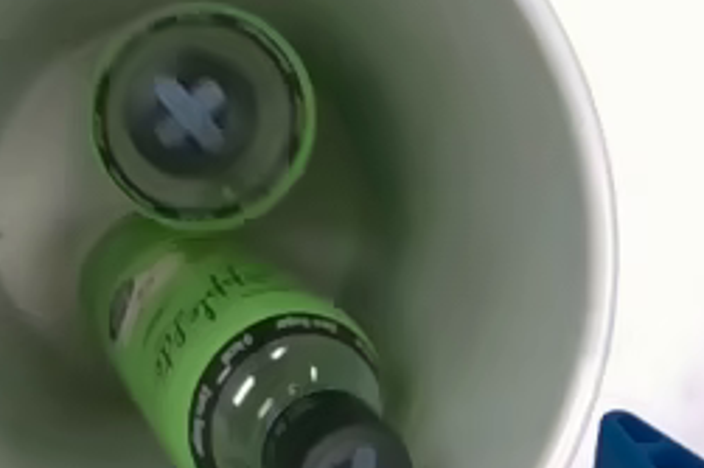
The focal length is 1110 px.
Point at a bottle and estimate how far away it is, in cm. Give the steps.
Location: (211, 119)
Edge pixels: (203, 4), (203, 228)
Size in pixels = 228 - 4 = 224 px
Physical size ≈ 6.0 cm
Depth = focal length × physical size / size in pixels = 1110 × 6.0 / 224 = 29.7 cm
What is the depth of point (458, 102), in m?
0.292
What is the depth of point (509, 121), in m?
0.263
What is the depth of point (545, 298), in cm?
24.9
